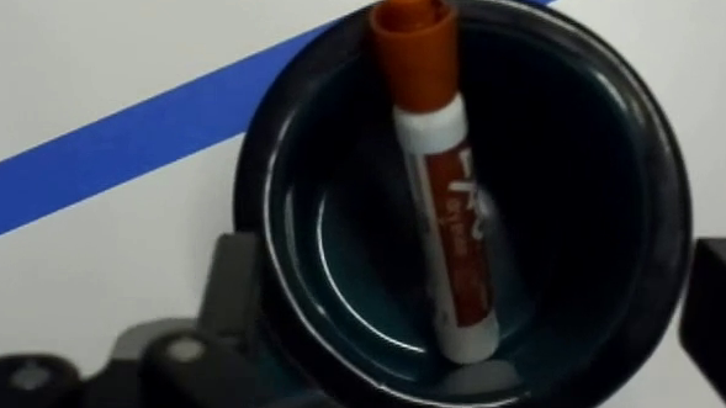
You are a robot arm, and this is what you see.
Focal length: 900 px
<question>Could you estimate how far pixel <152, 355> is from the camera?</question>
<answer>116 mm</answer>
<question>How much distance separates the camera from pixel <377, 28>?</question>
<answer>196 mm</answer>
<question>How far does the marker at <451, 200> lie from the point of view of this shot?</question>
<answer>225 mm</answer>
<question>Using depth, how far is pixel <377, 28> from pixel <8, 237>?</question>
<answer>171 mm</answer>
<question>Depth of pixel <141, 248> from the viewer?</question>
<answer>301 mm</answer>
